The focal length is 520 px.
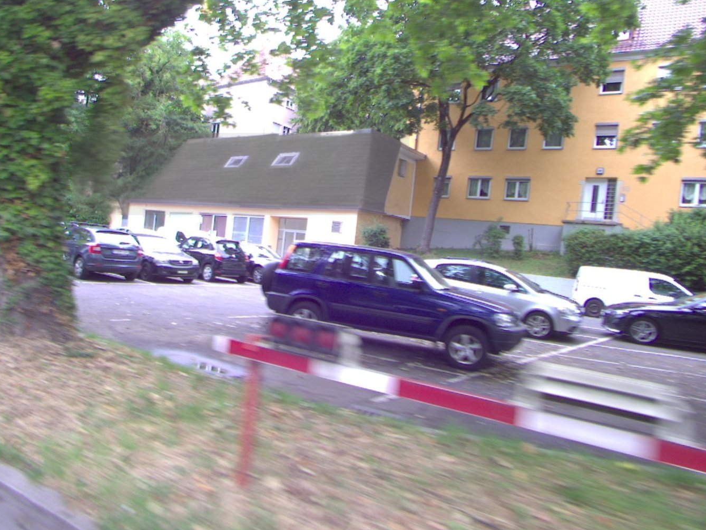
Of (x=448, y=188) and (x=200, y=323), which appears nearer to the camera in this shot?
(x=200, y=323)

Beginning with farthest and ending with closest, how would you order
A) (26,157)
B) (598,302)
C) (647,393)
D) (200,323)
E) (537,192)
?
(537,192)
(598,302)
(200,323)
(647,393)
(26,157)

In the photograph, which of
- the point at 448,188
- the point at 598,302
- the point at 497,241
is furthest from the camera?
the point at 448,188

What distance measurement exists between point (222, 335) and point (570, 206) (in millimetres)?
24329

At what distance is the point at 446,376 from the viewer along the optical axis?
746cm

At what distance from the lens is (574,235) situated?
76.7ft

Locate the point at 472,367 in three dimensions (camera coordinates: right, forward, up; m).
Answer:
(1.74, 7.84, -1.45)

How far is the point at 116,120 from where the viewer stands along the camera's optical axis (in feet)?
15.6

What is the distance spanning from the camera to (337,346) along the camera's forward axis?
871 centimetres

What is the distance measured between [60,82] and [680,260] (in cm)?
2245

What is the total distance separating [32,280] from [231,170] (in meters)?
31.1

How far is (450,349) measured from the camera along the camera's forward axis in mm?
7932

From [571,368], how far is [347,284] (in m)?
4.03

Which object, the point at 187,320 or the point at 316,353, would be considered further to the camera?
the point at 187,320

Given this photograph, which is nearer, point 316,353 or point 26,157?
point 26,157

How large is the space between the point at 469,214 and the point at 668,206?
9.53 metres

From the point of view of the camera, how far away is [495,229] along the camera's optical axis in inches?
1058

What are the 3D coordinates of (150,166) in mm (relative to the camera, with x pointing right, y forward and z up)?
(-16265, 40445, 7597)

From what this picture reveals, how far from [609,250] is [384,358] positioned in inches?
675

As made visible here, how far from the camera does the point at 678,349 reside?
13.3 metres

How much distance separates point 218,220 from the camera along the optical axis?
3600 centimetres

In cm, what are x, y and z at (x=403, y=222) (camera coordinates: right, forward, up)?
(310, 3257, 250)

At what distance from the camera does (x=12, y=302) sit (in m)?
4.45
